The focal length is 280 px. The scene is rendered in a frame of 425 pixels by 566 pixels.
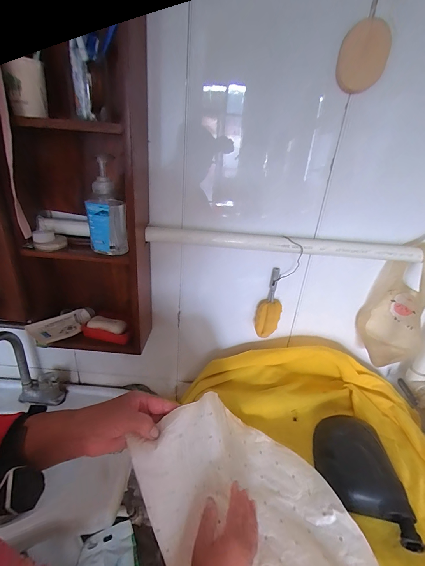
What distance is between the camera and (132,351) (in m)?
0.638

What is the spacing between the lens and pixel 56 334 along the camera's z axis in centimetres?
62.9

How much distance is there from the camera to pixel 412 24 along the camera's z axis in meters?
0.450

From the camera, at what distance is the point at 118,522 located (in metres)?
1.090

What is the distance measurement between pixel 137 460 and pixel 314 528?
33.3 cm

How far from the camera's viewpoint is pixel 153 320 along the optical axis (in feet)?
2.489

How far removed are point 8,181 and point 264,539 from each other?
718mm

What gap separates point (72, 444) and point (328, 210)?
626 mm

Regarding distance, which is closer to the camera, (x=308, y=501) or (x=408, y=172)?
(x=308, y=501)

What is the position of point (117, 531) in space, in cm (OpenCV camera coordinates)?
(-36.9, 96.4, 107.6)

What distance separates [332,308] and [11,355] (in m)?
0.934

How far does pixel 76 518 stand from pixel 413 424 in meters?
0.753

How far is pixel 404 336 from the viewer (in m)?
0.713

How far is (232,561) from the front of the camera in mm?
346

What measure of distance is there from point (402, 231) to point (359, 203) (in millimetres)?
120

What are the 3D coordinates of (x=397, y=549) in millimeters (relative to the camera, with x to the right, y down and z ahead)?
(294, 425, 442)

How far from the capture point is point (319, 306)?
2.335 ft

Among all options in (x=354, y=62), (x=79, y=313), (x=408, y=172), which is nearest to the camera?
(x=354, y=62)

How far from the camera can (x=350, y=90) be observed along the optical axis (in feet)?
1.651

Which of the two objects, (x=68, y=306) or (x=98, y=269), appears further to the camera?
(x=68, y=306)

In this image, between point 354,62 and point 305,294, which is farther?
point 305,294

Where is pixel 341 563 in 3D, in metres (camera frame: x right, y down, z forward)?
(0.191, 0.415, 0.411)

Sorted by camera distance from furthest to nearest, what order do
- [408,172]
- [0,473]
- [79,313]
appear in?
[79,313], [408,172], [0,473]
